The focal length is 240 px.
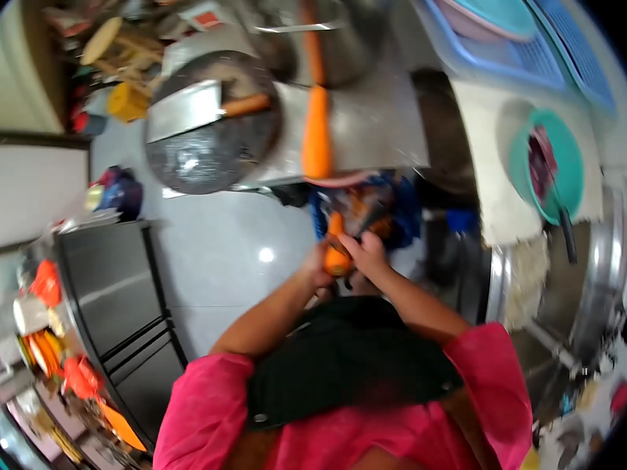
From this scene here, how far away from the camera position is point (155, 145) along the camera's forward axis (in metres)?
0.447

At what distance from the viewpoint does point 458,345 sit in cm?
27.4

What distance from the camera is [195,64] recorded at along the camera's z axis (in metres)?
0.417

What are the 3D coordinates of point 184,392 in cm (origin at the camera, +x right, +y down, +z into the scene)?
(-15.5, 19.6, 21.8)

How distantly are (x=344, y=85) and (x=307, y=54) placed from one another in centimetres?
12.1

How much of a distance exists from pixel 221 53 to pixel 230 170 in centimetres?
29.7

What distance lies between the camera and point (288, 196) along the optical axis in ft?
3.185

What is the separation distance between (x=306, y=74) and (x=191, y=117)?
0.257 m

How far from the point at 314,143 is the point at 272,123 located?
9.7 cm

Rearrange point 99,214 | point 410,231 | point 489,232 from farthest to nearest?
point 99,214 → point 410,231 → point 489,232

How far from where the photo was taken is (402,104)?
0.422 meters

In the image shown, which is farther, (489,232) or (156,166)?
(156,166)

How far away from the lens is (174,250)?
133.2 centimetres

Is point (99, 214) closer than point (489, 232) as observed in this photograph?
No

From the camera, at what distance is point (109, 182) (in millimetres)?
1085

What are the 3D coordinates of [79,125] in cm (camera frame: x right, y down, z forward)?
(-171.1, -84.4, 99.0)

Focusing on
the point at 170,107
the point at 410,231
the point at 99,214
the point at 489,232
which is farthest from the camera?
the point at 99,214

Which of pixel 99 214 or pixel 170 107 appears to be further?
pixel 99 214

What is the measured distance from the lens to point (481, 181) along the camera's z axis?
0.364 metres

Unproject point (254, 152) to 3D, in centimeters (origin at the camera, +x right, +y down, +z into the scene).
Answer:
(-11.1, -15.9, 43.5)

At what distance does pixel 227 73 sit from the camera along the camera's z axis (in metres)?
0.411

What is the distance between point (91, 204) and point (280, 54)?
1552mm

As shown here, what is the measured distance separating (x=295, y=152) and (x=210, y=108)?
204 mm
